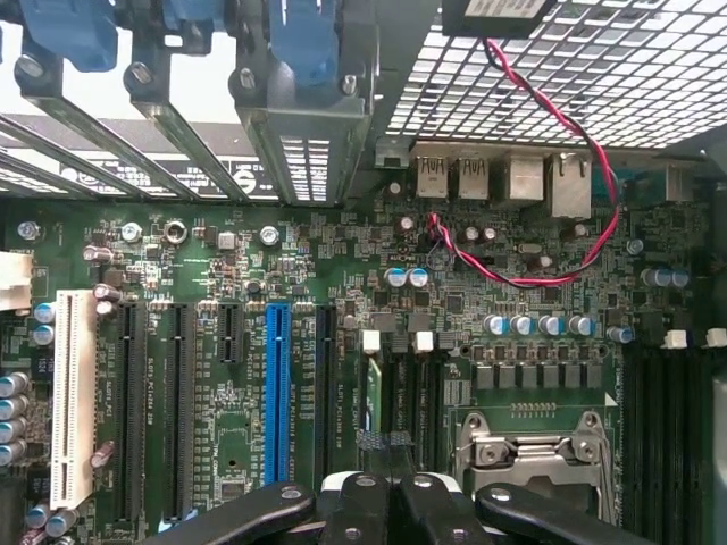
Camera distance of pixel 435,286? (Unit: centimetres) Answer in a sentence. The estimated depth of pixel 435,286 from the camera is 20.4 cm.
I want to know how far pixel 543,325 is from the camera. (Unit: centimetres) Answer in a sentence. The distance between the lens and pixel 543,325 is 20.4 cm.
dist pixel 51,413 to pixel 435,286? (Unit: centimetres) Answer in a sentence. Pixel 51,413 and pixel 435,286 sit about 17.4 cm from each other.
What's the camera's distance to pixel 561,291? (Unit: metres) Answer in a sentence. In this image, the depth of pixel 561,291 is roughly 0.209 m.
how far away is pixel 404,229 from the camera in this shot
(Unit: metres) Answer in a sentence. The camera is separated from pixel 404,229 by 0.192 m.
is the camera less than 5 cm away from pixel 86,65 nope
